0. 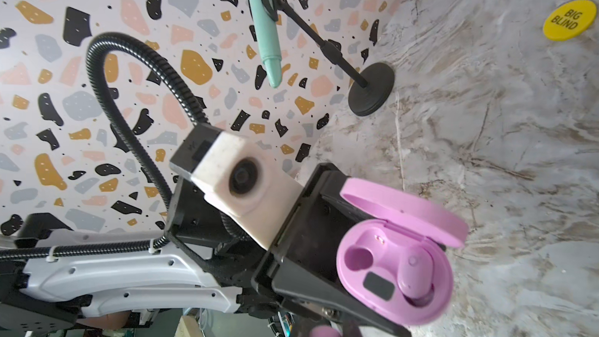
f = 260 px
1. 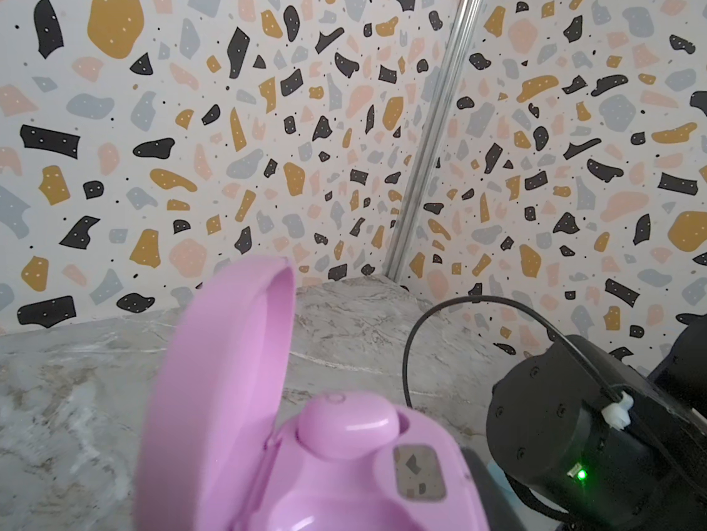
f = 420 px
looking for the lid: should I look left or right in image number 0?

Right

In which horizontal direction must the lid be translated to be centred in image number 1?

Right

